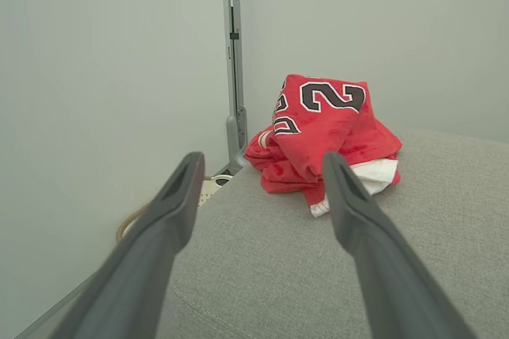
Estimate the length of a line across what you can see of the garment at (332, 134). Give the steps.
True size ≈ 17.2 cm
Edge pixels: (262, 174), (372, 112)
Apparent size = √((372 - 262)² + (174 - 112)²) = 126 px
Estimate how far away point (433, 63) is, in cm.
73.7
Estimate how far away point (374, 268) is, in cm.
6.8
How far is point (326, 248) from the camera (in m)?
0.292
